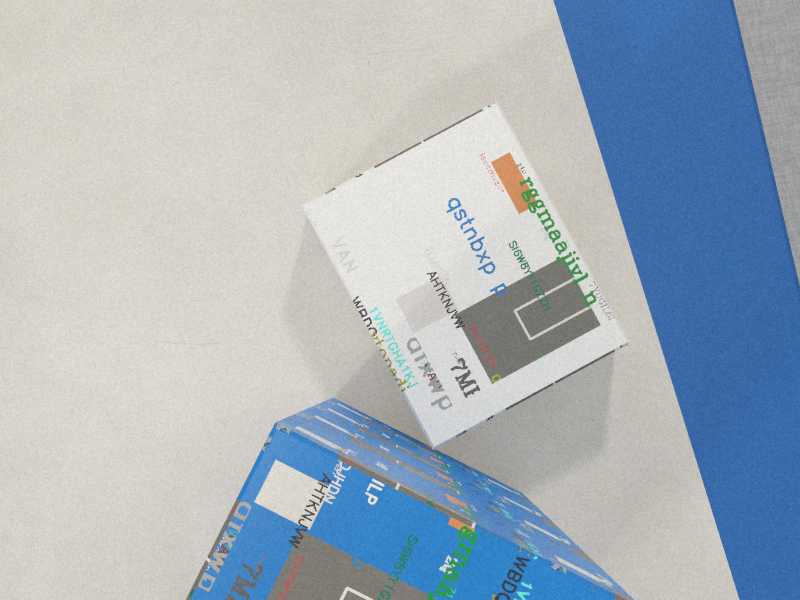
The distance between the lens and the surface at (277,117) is 41 cm.
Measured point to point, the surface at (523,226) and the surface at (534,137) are 4 cm apart.
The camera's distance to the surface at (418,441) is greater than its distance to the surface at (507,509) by 11 cm.
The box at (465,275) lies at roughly 38 cm from the camera.
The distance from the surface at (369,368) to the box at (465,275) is 5 cm.
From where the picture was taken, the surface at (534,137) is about 41 cm away.
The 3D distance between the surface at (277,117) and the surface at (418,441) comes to 12 cm.
